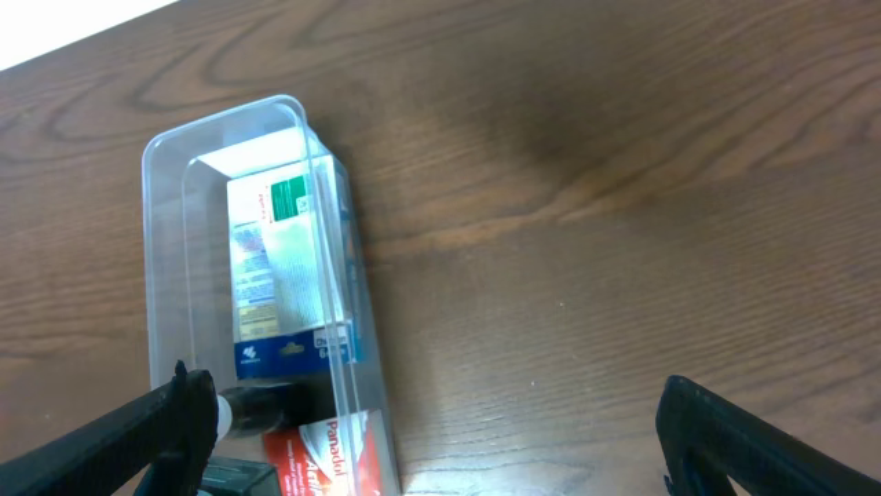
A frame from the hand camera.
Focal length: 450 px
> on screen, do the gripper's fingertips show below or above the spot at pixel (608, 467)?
above
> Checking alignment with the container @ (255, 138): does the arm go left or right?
left
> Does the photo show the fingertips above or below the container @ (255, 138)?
below
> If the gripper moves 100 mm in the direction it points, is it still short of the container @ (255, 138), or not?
yes
